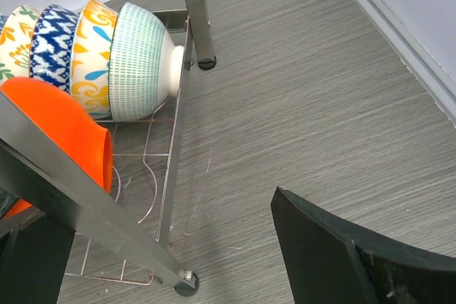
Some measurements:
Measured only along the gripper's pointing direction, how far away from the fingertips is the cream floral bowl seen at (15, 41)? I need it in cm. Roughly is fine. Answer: 19 cm.
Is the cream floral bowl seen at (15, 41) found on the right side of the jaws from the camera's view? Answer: No.
